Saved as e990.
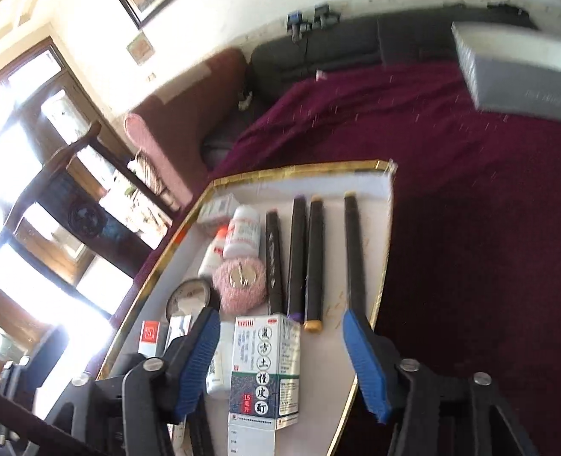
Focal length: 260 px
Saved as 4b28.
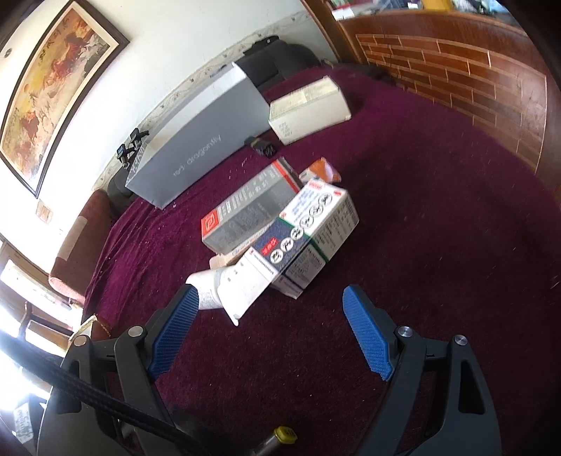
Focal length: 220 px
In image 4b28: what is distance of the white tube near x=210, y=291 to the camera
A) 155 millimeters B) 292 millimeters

A

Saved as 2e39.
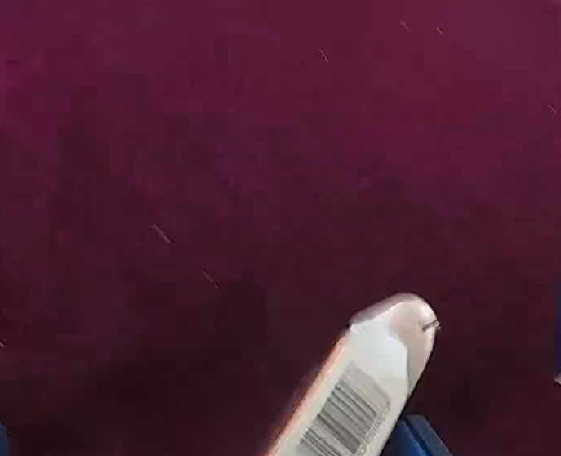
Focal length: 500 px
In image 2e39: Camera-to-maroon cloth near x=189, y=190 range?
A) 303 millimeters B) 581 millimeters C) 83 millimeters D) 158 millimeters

D

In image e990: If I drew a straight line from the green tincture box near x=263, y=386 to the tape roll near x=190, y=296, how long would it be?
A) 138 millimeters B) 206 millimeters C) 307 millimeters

A

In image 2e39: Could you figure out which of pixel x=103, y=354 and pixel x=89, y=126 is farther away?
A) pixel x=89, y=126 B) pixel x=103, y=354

A

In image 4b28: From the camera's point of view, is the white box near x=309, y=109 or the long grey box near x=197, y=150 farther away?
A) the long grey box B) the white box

A

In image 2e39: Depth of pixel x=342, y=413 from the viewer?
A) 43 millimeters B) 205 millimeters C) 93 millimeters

C

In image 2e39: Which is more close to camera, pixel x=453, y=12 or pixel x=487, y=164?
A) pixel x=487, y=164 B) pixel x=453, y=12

A

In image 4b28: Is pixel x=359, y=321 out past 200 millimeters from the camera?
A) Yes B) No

B

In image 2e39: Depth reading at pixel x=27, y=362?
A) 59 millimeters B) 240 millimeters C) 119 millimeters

C

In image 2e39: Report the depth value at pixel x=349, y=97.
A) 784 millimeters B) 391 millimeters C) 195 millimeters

C

